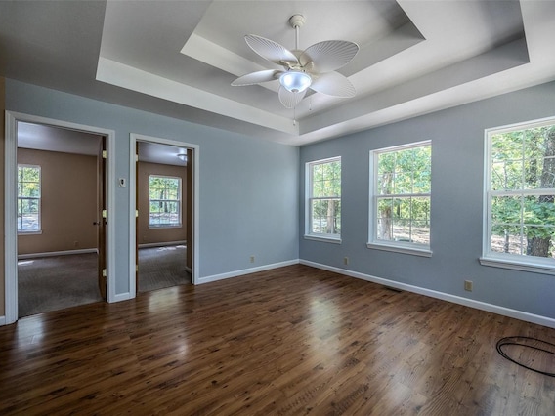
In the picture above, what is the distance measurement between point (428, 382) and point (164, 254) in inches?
239

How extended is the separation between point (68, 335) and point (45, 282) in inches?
90.6

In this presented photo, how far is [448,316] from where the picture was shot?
110 inches

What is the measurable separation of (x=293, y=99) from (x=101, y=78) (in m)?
1.99

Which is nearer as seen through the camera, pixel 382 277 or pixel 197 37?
pixel 197 37

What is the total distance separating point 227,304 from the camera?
322 centimetres

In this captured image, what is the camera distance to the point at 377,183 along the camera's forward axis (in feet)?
13.6

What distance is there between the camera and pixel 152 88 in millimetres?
2963

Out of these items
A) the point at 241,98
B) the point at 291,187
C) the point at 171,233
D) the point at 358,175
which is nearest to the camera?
the point at 241,98

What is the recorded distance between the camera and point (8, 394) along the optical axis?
1.69m

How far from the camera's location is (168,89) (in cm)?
309

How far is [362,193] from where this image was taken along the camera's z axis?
424 cm

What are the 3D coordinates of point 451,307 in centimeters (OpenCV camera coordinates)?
(216, 123, 305)

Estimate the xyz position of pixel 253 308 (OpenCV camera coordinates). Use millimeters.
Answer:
(-288, 1228, 3092)

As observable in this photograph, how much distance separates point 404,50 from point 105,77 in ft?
9.95

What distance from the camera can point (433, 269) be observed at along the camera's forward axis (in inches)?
133

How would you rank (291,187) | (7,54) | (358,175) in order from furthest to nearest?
(291,187) → (358,175) → (7,54)

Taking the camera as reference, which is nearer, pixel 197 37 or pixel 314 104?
pixel 197 37

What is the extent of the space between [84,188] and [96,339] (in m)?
5.75

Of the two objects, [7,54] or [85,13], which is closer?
[85,13]

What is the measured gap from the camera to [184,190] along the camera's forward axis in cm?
843

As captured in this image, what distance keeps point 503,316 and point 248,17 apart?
406 centimetres

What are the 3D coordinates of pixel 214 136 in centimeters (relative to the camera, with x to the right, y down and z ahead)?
(-102, -118, 415)
